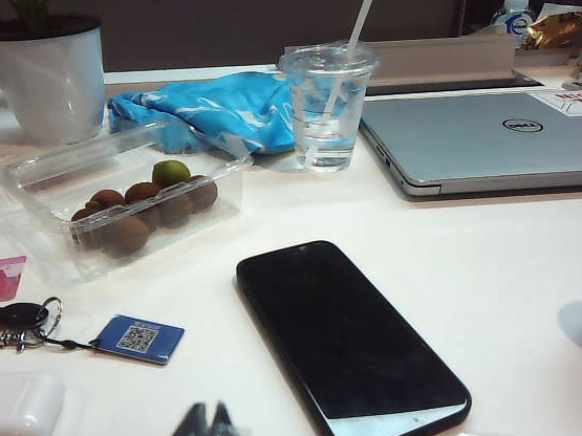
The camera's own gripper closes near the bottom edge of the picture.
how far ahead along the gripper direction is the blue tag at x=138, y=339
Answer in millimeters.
Around 161 mm.
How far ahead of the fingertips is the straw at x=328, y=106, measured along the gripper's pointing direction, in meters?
Around 0.384 m.
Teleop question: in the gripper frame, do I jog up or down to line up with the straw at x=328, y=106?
Down.
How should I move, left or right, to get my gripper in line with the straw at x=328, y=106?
Right.
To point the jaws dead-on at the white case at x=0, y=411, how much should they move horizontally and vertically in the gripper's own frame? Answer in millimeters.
118 mm left, 113 mm down.
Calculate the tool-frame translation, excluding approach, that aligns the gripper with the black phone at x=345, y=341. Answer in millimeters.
61 mm right, 115 mm down.
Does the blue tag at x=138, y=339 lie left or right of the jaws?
Left.
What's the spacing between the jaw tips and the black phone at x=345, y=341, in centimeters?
Around 20.0 cm.
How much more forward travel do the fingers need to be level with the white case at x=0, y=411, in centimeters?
Around 9.8 cm.
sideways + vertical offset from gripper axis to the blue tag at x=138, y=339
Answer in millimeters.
65 mm left, 122 mm down.
